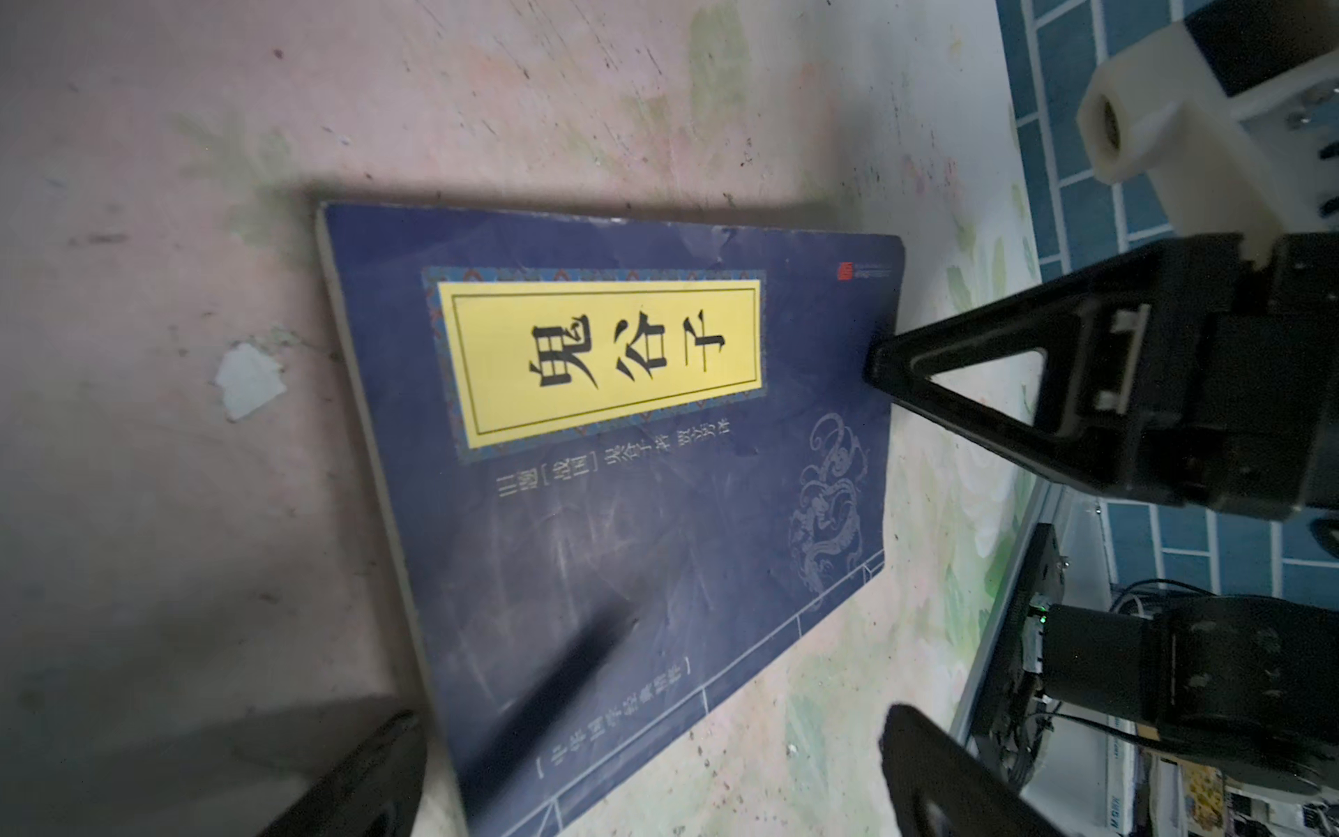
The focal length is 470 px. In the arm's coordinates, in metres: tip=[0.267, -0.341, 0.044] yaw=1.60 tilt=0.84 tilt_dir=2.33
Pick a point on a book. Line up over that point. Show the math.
Book: pixel (616, 471)
Spot straight below the gripper: (582, 690)
Error right in the picture ≈ 0.006 m
Error up in the picture ≈ 0.049 m
Picture right, in the arm's axes = (cos(yaw), sin(yaw)) = (cos(1.60), sin(1.60)) = (-0.029, 1.000)
Picture up, in the arm's axes = (-sin(yaw), cos(yaw)) = (-1.000, -0.029)
Move = error right · picture right + error up · picture up = 0.006 · (-0.029, 1.000) + 0.049 · (-1.000, -0.029) = (-0.049, 0.005) m
Goal = tip + move = (0.267, -0.341) + (-0.049, 0.005) = (0.218, -0.336) m
Distance to move = √((-0.049)² + 0.005²) = 0.049 m
Lined up to begin with (within 0.02 m)? 0.049 ≥ 0.02, so no
